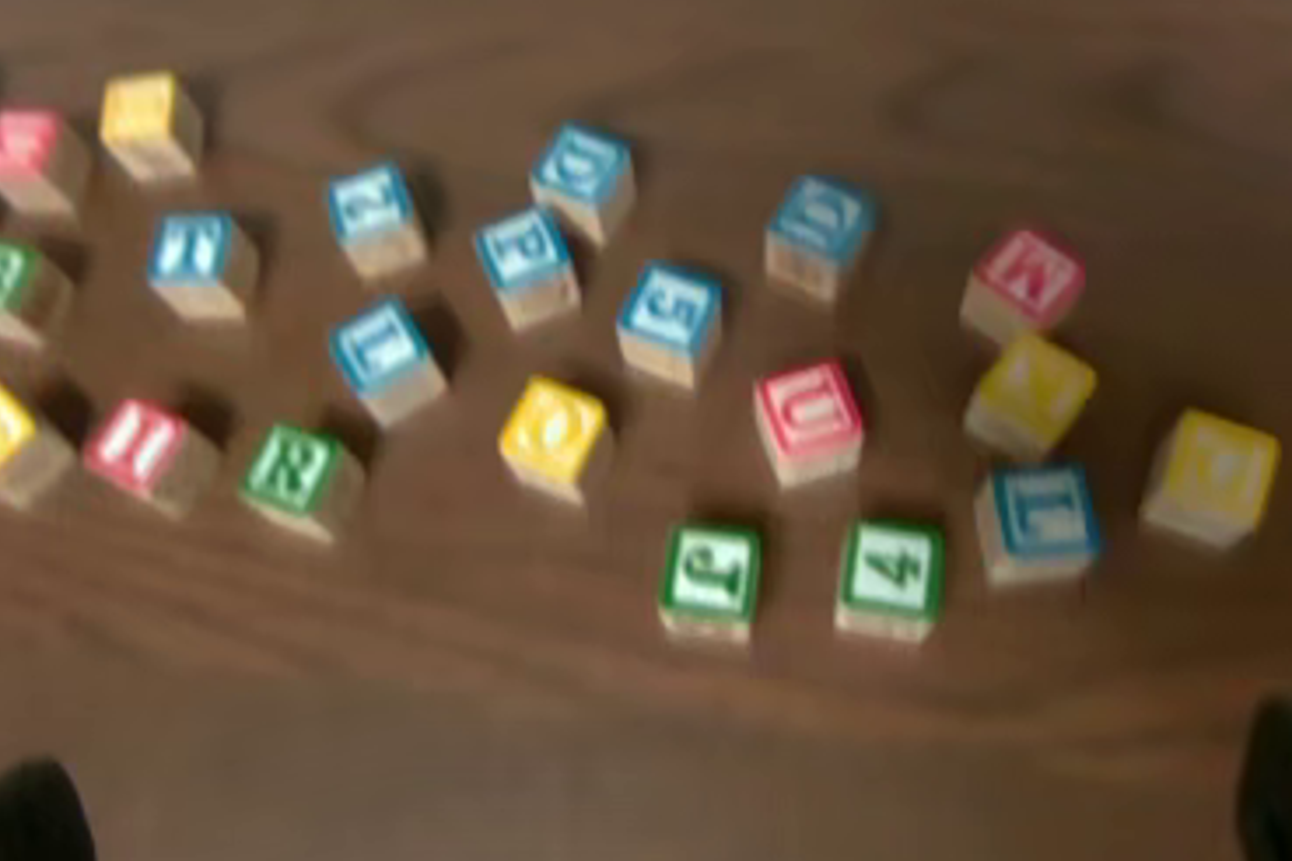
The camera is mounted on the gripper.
[request] Which way would a fan aimed from the yellow-faced cube located at [554, 442] at the green-marked cube located at [898, 554] push the air, left or right as seen by the camera?
[reply] right
[request] Trimming the image upward from its lower edge, which of the yellow-faced cube located at [554, 442] or the blue-lettered cube located at [586, 173] is the last to be trimmed off?
[reply] the blue-lettered cube
[request] On the horizontal interval spanning the centers of the green-marked cube located at [898, 554] and the yellow-faced cube located at [554, 442], which end, right or left, is the yellow-faced cube located at [554, 442] at?
[reply] left
[request] If each object's y is its pixel distance from the top edge of the image, which is nearer zero, the green-marked cube located at [898, 554] or the blue-lettered cube located at [586, 173]?
[reply] the blue-lettered cube
